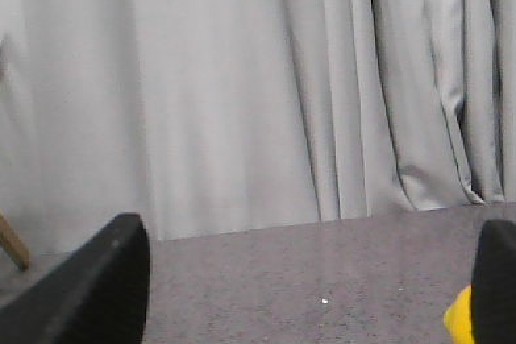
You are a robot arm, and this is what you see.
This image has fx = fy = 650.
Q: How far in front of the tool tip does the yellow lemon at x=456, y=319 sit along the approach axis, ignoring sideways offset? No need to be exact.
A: About 25 cm.
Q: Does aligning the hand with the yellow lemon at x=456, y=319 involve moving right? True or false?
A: True.
